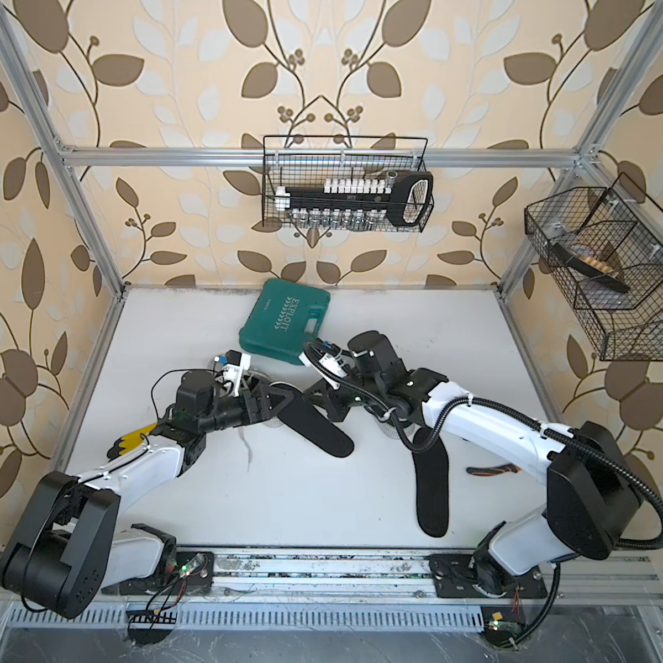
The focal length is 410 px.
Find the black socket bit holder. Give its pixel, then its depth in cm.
(407, 200), 85.8 cm
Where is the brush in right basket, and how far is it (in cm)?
(585, 259), 76.3 cm
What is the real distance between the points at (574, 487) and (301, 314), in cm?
75.7
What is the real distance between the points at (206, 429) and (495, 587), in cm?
53.9
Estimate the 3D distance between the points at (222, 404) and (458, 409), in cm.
40.7
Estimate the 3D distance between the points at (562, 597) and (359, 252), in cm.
87.8
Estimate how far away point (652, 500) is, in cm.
40.1
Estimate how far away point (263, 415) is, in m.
0.74
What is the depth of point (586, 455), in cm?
43.5
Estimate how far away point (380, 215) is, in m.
0.89
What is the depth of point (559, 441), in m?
0.47
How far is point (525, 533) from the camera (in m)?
0.56
